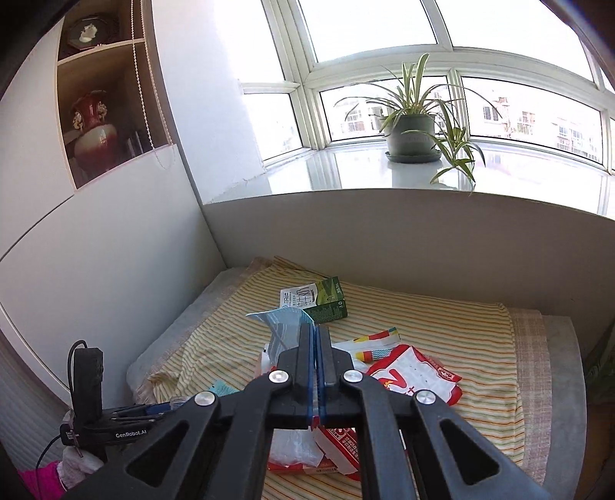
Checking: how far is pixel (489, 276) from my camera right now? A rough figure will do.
Looks like 31cm.
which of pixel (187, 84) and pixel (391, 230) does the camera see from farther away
The more distant is pixel (187, 84).
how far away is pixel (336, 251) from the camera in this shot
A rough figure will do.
Approximately 46cm.
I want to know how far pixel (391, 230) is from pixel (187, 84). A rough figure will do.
I'd say 68cm.
